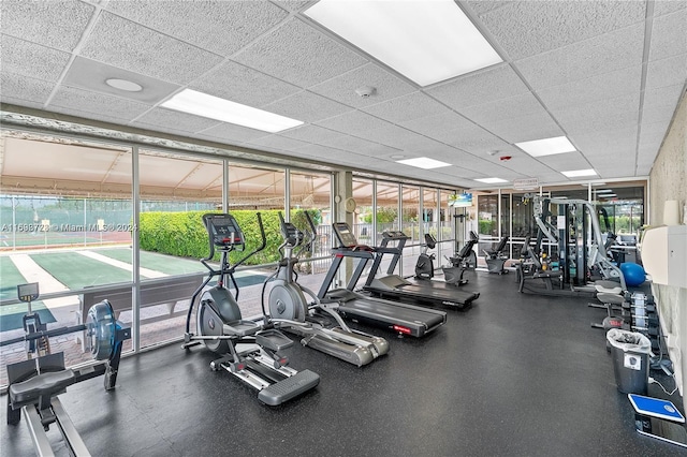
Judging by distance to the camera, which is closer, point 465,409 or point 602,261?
point 465,409

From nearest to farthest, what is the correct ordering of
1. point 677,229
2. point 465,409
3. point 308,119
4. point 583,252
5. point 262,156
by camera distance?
point 677,229
point 465,409
point 308,119
point 262,156
point 583,252

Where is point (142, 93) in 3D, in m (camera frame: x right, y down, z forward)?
(-1.64, -1.10, 2.71)

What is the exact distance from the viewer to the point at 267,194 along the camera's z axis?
5754 millimetres

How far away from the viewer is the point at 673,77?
7.91 feet

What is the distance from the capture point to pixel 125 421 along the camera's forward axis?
2.53 m

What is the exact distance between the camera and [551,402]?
2.69 m

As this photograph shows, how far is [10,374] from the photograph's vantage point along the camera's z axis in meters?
2.40

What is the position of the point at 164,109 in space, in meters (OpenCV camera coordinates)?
(-1.68, -1.11, 3.11)

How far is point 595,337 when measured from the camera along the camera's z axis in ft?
13.6

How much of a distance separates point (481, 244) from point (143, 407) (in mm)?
10461

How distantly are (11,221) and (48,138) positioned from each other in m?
0.95

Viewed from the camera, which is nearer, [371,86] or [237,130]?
[371,86]

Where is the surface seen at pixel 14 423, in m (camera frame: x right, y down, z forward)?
(-2.48, 1.47, 2.49)

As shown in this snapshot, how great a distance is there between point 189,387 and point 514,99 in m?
3.88

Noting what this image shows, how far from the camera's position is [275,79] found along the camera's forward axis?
247 cm

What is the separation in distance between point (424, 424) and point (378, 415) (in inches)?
13.6

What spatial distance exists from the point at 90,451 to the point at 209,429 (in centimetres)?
74

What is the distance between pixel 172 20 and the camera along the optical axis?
1718mm

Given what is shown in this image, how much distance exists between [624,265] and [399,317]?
221 inches

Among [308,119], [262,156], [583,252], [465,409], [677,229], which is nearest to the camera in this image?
[677,229]

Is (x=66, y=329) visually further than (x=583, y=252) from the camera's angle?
No

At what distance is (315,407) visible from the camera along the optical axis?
2666 millimetres
